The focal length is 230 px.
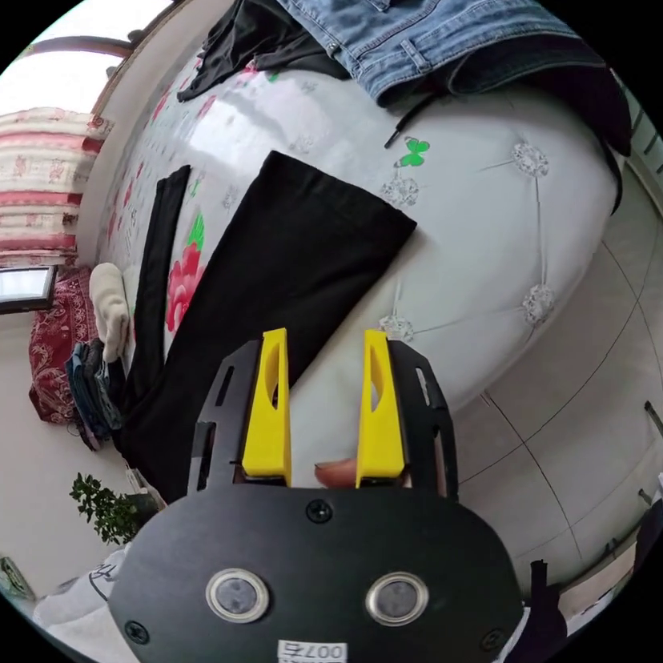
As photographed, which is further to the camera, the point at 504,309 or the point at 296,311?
the point at 296,311

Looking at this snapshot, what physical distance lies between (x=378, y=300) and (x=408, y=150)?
5.53 inches

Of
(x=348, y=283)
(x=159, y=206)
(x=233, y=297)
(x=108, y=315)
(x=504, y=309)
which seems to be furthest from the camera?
(x=108, y=315)

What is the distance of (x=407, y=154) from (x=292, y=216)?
4.97 inches

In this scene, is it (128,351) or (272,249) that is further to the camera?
(128,351)

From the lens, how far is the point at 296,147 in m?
0.214

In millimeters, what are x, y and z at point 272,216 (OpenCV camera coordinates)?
(-62, -125, 222)

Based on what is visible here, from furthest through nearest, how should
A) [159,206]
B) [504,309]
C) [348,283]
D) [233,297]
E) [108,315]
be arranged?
1. [108,315]
2. [159,206]
3. [233,297]
4. [348,283]
5. [504,309]

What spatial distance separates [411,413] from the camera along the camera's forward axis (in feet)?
0.248

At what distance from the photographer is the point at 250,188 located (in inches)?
9.08

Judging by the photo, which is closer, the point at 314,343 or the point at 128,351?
the point at 314,343

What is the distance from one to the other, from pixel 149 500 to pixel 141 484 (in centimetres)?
40.8

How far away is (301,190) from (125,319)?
0.768 meters

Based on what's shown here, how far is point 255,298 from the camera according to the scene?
0.793 ft

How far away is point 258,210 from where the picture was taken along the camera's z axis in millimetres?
231

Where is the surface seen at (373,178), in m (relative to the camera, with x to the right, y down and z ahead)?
(0.041, -0.137, 0.177)

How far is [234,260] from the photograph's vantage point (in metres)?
0.253

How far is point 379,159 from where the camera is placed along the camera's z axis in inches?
6.77

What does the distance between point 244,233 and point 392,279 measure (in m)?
0.181

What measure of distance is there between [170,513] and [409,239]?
0.205m

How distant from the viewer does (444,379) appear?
0.522 feet

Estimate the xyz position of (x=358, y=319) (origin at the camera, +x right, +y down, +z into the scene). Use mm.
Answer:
(23, -10, 191)

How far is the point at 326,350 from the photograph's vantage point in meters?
0.208
